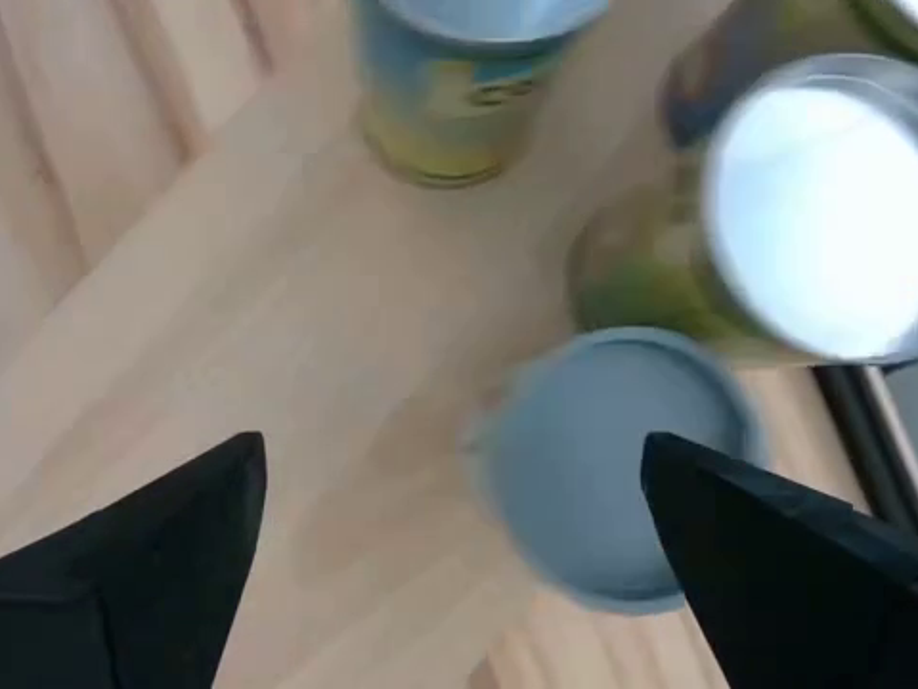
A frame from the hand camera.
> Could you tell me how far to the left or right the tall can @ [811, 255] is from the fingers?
0.078 metres right
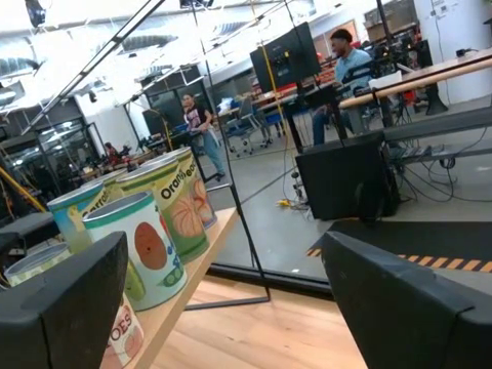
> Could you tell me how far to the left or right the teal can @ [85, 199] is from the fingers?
0.134 metres left
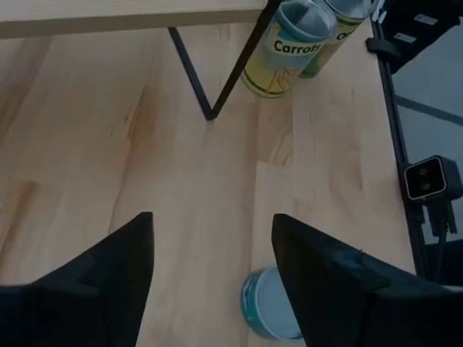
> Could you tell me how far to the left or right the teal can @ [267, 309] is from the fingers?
0.053 metres right
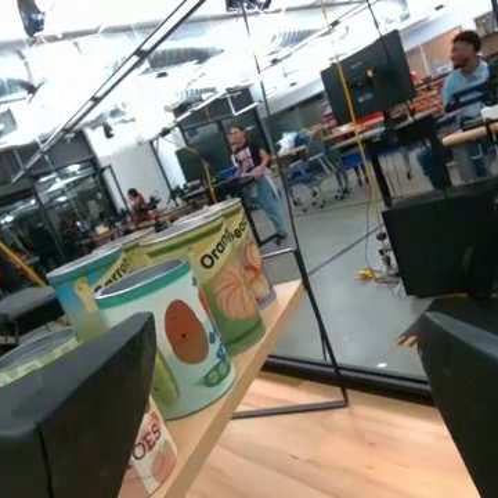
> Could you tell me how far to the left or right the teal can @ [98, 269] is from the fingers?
0.134 metres left
